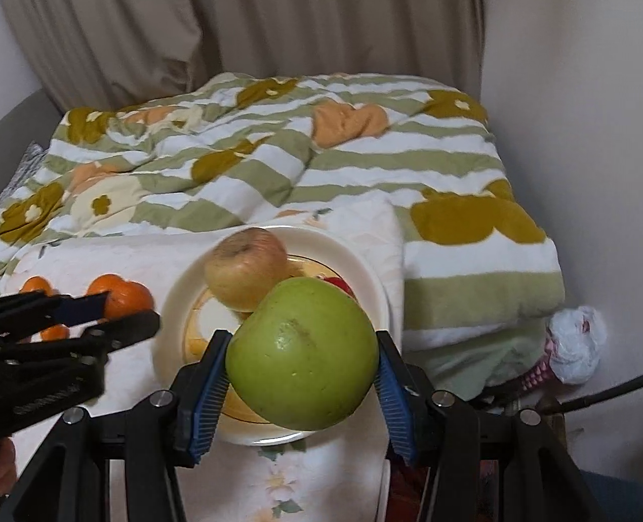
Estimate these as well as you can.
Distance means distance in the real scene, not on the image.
Operator: Quick check: how far is point <133, 301> from point <42, 177>? Answer in a sentence.
Robot: It's about 121.9 centimetres.
Operator: Estimate the distance between the camera and point <420, 24>. Answer in a sentence.
Robot: I'd estimate 93.6 centimetres.
Operator: What distance is point <297, 307> from the camera at? Tell me briefly.
Robot: Depth: 9.3 centimetres.
Operator: Distance between point <320, 504> and point <420, 24> please
Answer in a sentence.
Robot: They're about 142.0 centimetres apart.
Operator: Find out if point <160, 442> is farther than 4 centimetres from the camera
Robot: yep
